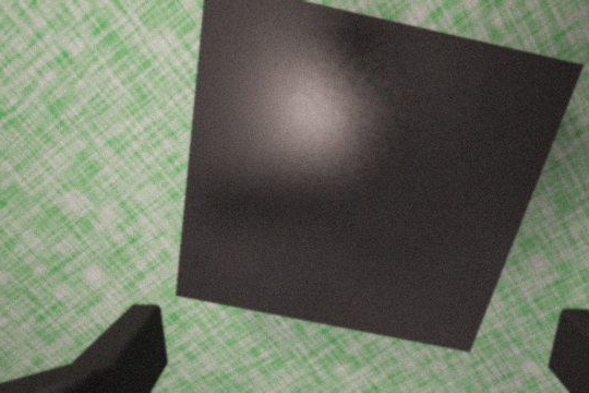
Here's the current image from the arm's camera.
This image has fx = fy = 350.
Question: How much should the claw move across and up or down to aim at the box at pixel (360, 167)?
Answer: Move 16 millimetres right and 15 millimetres up to align with the box.

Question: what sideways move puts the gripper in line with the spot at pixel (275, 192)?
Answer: Just about 45 millimetres left.

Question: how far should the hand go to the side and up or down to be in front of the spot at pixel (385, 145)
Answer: Shift 32 millimetres right and 30 millimetres up.

